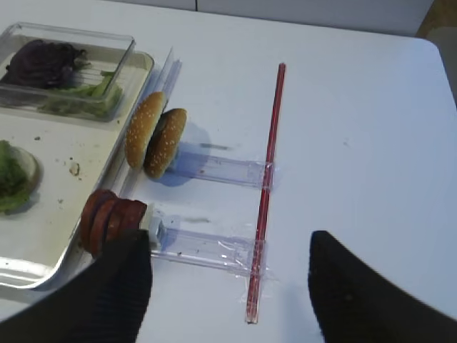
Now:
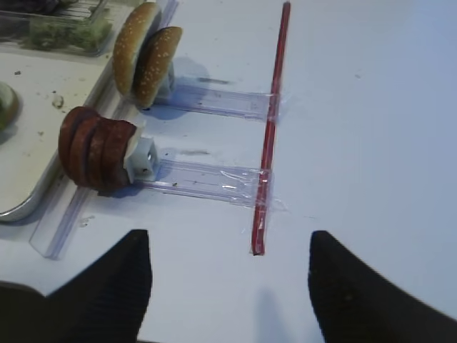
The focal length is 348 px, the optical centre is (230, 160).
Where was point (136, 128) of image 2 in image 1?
[146, 206]
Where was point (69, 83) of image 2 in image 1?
[84, 149]
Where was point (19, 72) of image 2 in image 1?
[39, 137]
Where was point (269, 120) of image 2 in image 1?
[264, 189]
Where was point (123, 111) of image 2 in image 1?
[134, 178]
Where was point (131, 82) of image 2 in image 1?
[142, 163]
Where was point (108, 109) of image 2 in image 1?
[120, 176]
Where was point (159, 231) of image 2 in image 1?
[162, 298]
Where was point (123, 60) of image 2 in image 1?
[135, 147]
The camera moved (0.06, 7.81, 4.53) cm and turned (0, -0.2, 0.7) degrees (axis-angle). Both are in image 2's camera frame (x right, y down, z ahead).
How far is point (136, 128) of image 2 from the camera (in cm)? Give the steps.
Same point in image 1: (146, 206)
Lens distortion: small
With the camera's turn undone = (146, 206) rotated by (0, 0.2, -0.7) degrees = (148, 207)
Disparity in y = 207 - 128 = 79 px
Pixels from centre = 207 - 160 = 47 px
Depth = (focal length * move down - pixels from centre * move ahead) / disparity = (348 * 7.81 - 47 * 4.53) / 79 = (2717.88 - 212.91) / 79 = 2504.97 / 79 = 31.7 cm
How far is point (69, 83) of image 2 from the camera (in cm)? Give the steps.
Same point in image 1: (84, 149)
Lens distortion: small
With the camera's turn undone = (84, 149) rotated by (0, 0.2, -0.7) degrees = (85, 151)
Disparity in y = 151 - 83 = 68 px
Pixels from centre = 151 - 160 = -9 px
Depth = (focal length * move down - pixels from centre * move ahead) / disparity = (348 * 7.81 - (-9) * 4.53) / 68 = (2717.88 - (-40.77)) / 68 = 2758.65 / 68 = 40.6 cm
